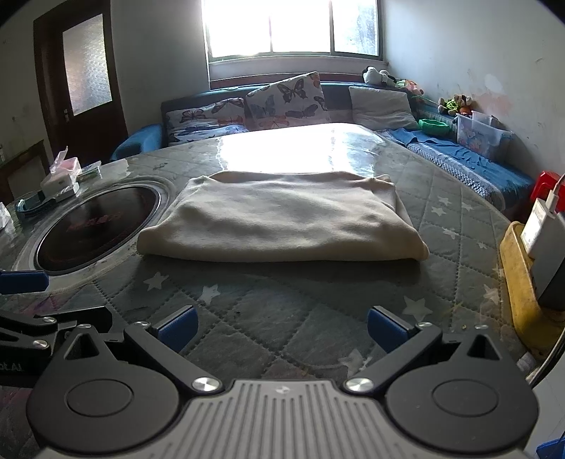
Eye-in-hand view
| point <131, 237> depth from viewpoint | 29.0cm |
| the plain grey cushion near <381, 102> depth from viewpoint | 195.6cm |
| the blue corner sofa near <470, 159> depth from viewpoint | 136.1cm |
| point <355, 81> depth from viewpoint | 228.6cm |
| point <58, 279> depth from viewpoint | 23.1cm |
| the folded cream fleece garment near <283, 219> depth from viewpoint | 25.5cm |
